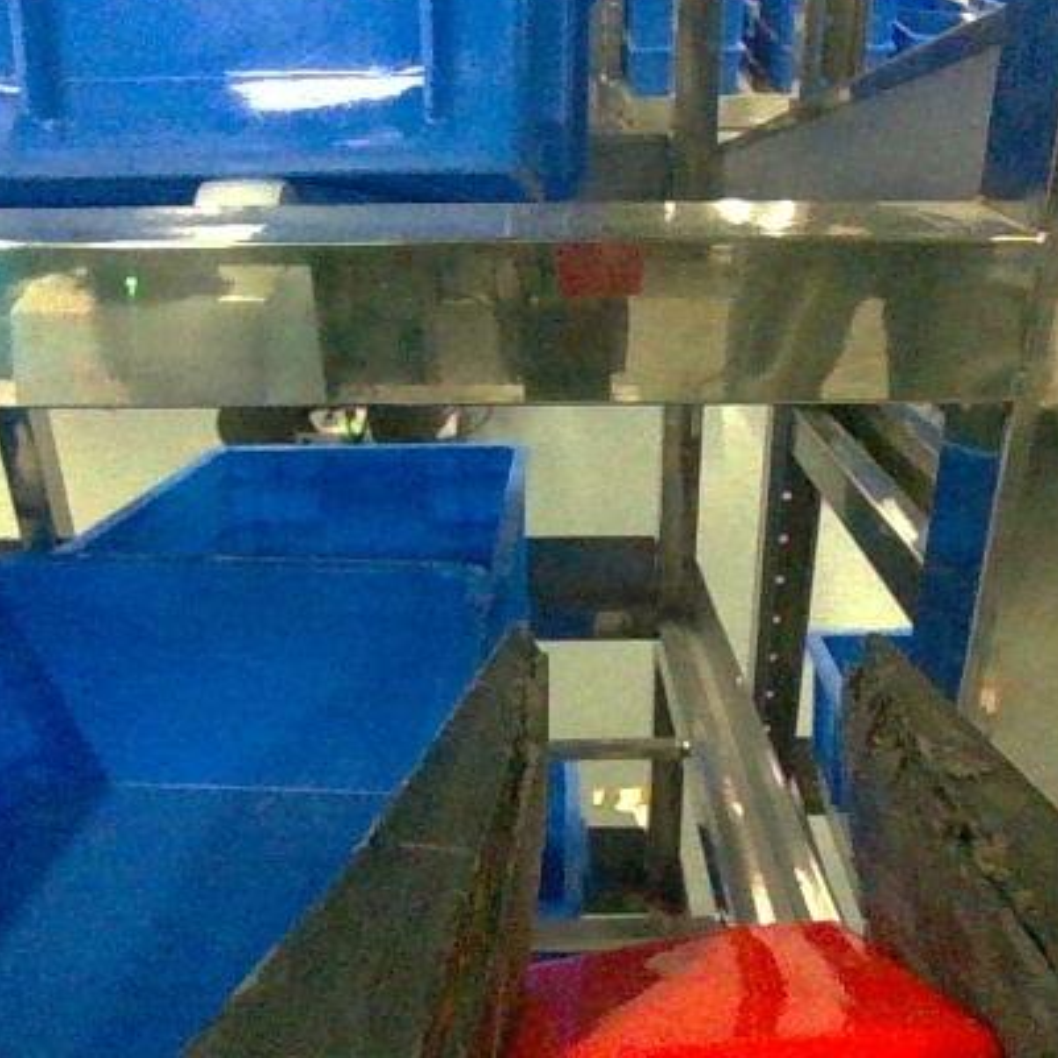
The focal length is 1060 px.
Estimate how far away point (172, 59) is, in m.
0.270
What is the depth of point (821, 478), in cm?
82.4
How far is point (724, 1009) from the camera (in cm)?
7.1
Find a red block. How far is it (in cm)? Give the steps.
Location: (750, 990)
Edges: (523, 989), (937, 989)
Size in the image = 937 − 523 = 414 px
Physical size ≈ 3.0 cm
Distance from the camera = focal length × physical size ÷ size in the image = 1060 × 3.0 ÷ 414 = 7.7 cm
